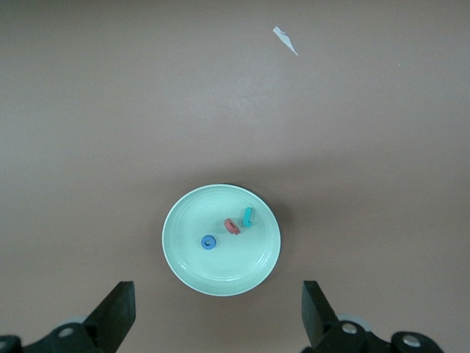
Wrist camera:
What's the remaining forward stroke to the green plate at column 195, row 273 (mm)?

326 millimetres.

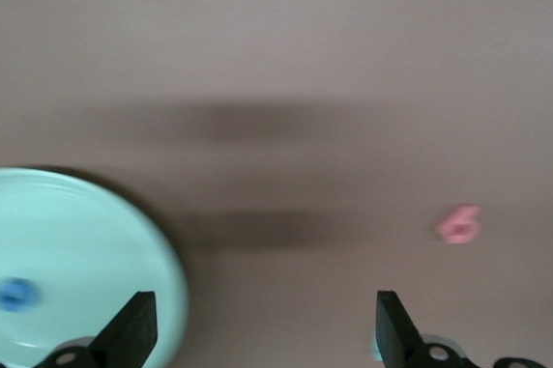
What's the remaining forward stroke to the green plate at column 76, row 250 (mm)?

110 millimetres.

